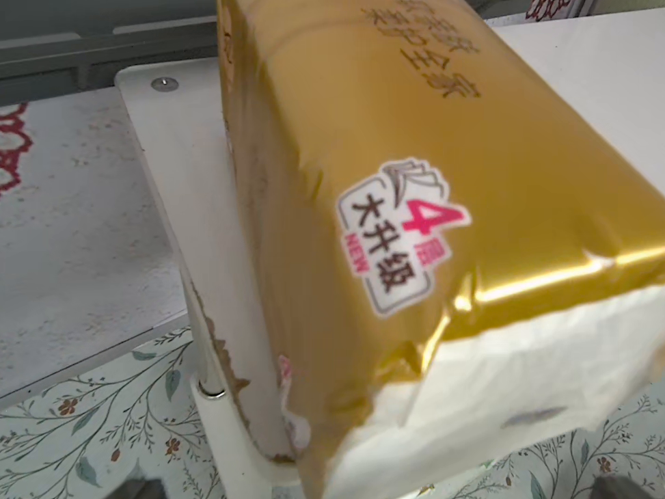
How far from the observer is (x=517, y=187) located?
0.270 feet

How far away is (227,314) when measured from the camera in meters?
0.15

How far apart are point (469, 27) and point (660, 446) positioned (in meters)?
0.55

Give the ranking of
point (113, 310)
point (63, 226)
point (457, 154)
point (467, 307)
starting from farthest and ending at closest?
1. point (113, 310)
2. point (63, 226)
3. point (457, 154)
4. point (467, 307)

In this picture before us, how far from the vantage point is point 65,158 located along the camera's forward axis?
15.41 inches

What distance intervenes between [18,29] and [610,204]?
26.4cm

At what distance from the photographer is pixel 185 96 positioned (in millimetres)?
221

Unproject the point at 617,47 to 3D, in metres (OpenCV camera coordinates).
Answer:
(0.206, -0.137, 0.305)

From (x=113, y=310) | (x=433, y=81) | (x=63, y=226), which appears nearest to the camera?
(x=433, y=81)

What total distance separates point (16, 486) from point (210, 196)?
0.39 metres

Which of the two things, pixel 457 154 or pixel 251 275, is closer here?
pixel 457 154

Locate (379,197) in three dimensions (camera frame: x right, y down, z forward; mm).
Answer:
(9, -9, 80)

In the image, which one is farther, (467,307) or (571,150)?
(571,150)

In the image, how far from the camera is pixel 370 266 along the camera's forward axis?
0.07m

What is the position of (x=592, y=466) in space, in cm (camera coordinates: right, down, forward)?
(28.1, 22.0, 46.6)

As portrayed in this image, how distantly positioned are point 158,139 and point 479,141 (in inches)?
5.87

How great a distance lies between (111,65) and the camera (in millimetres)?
247

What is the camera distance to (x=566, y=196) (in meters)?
0.08

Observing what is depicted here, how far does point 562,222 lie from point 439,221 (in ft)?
0.07

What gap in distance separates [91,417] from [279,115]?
0.46 m

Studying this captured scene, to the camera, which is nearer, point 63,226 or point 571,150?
point 571,150

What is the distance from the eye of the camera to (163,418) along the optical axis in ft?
1.55

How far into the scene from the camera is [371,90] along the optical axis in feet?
0.34
